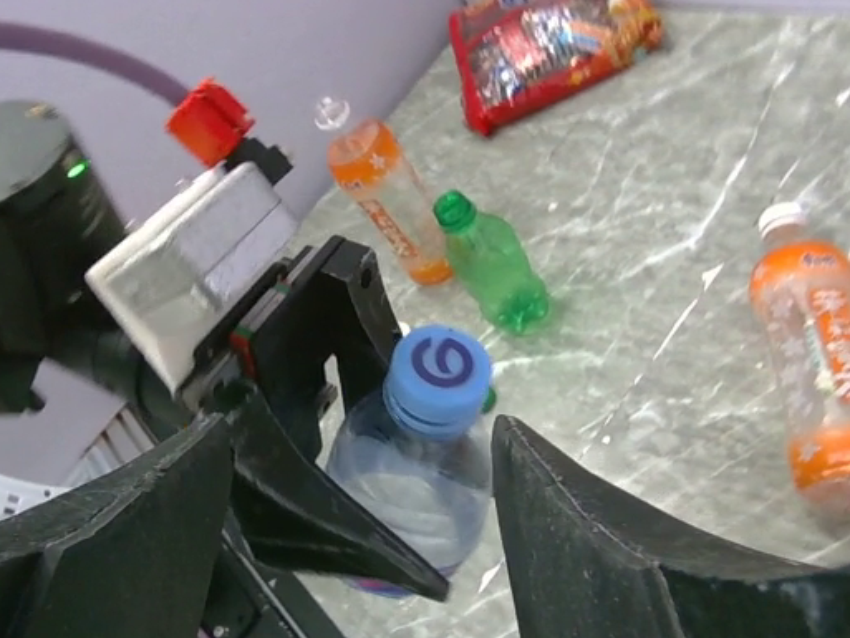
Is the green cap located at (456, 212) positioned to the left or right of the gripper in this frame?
right
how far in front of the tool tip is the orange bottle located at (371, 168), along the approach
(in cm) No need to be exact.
39
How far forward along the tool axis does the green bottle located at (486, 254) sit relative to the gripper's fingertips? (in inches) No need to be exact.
12
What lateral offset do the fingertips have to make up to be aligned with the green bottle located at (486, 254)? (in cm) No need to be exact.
8 to the right
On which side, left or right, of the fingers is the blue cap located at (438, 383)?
right
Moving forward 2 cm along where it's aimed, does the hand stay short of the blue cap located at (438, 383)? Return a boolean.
true
